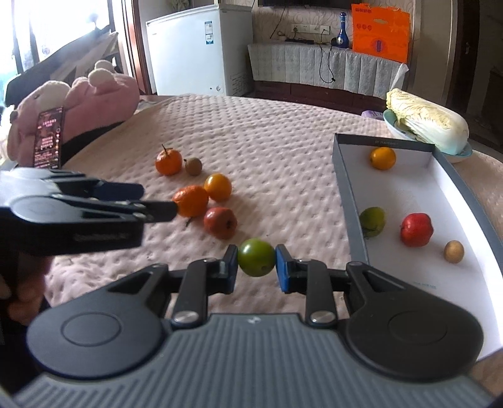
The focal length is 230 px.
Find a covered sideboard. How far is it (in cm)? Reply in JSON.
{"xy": [314, 67], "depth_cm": 149.9}
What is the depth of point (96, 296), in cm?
5.6
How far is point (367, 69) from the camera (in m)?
1.319
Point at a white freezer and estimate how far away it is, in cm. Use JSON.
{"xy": [195, 47], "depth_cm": 155.8}
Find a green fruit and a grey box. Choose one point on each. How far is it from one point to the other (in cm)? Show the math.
Green fruit: pixel (256, 257), depth ≈ 12.9 cm
Grey box: pixel (350, 201), depth ≈ 20.8 cm
Gap in the image plane ≈ 9.4 cm
Depth gap = 20.8 - 12.9 = 7.9 cm
Distance = sqrt(gap in the image plane^2 + depth gap^2) = sqrt(9.4^2 + 7.9^2) = 12.3 cm
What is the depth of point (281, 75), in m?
1.676
